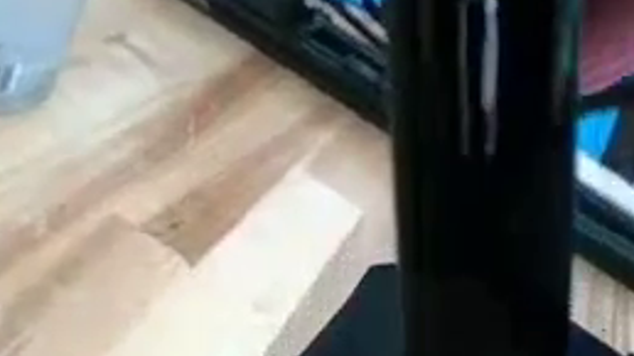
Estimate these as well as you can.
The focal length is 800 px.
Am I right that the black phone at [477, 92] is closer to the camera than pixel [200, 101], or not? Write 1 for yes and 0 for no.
1
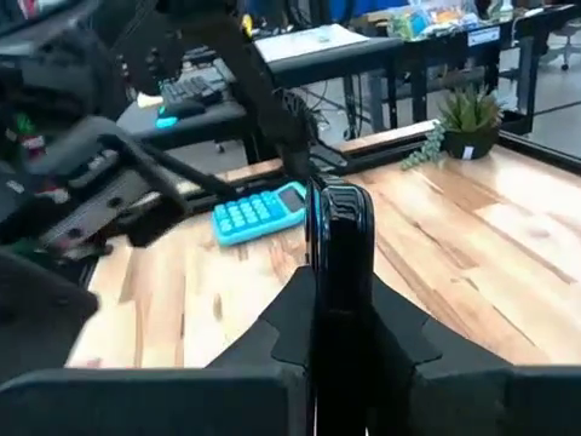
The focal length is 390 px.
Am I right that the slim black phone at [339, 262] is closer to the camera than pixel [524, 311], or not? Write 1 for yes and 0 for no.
1
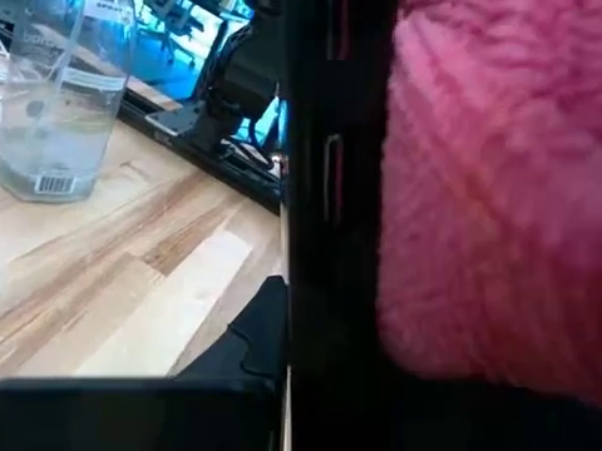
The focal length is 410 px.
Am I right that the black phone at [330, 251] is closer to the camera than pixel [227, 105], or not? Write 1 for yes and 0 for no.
1
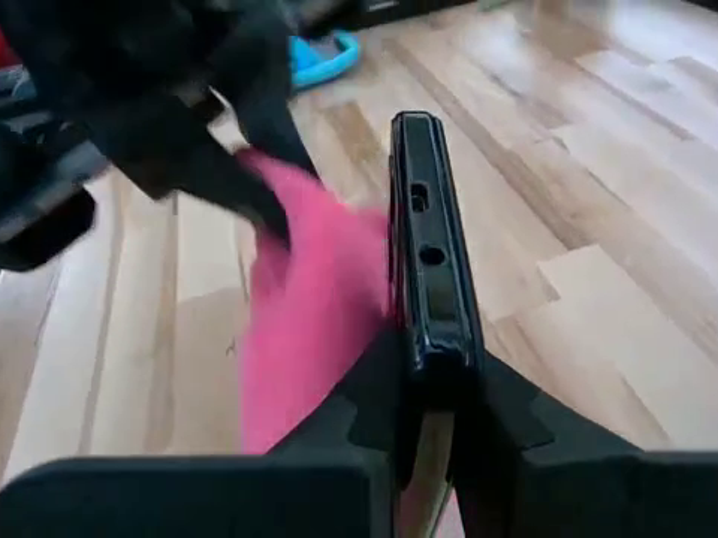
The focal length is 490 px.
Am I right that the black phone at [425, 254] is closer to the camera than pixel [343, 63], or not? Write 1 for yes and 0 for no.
1
